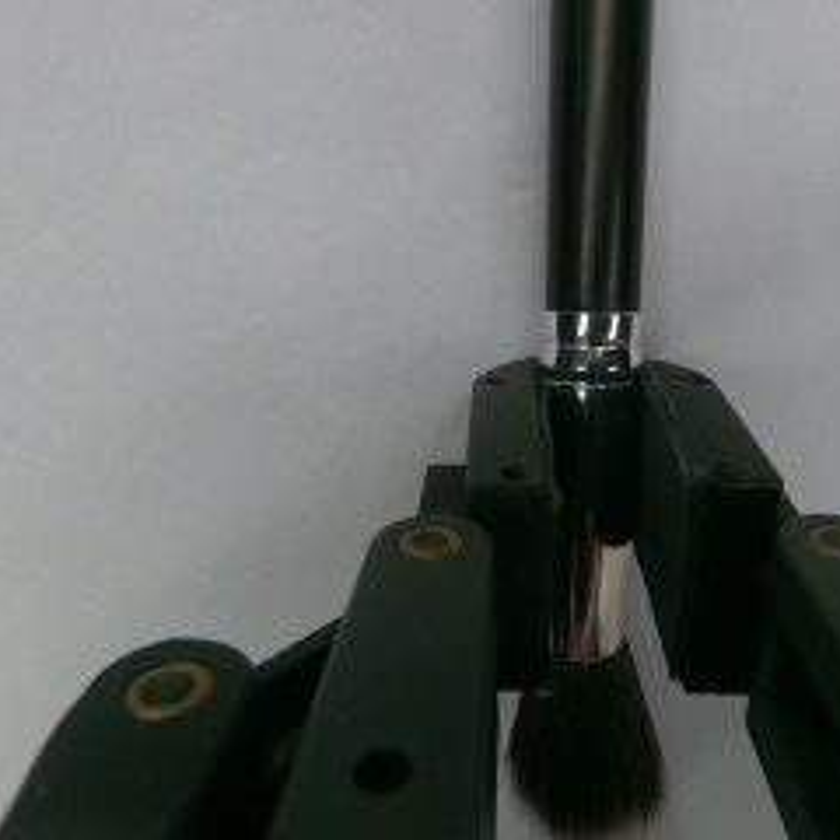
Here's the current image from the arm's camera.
* **the silver ferrule at pixel (589, 341) length estimate (inches):** 0.4
* **sensor-to-silver ferrule at pixel (589, 341) distance (inches):** 3.4
